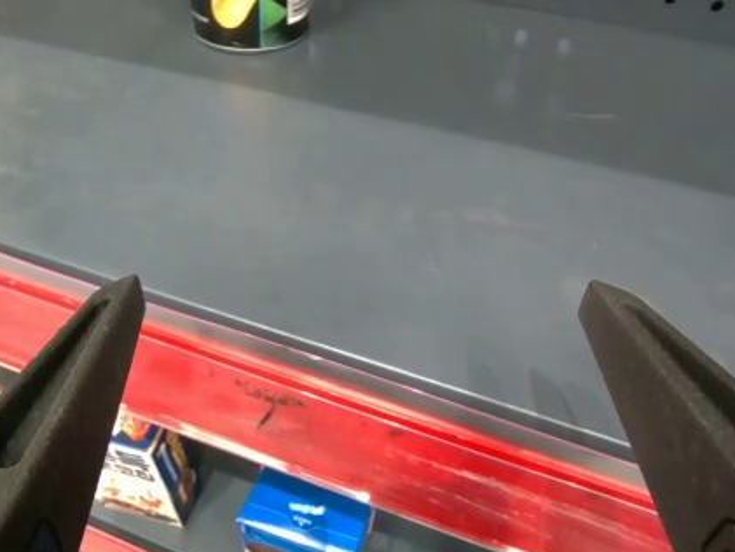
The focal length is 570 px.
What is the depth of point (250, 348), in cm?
18.3
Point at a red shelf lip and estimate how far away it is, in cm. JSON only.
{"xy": [515, 489], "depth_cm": 16.7}
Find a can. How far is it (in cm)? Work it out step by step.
Position in the image: (226, 27)
Opposite edges: (194, 26), (308, 26)
Span in the image = 308 - 194 = 114 px
True span: about 6.0 cm
Depth = focal length * true span / span in the image = 570 * 6.0 / 114 = 30.0 cm
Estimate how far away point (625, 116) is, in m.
0.265
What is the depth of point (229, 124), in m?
0.250
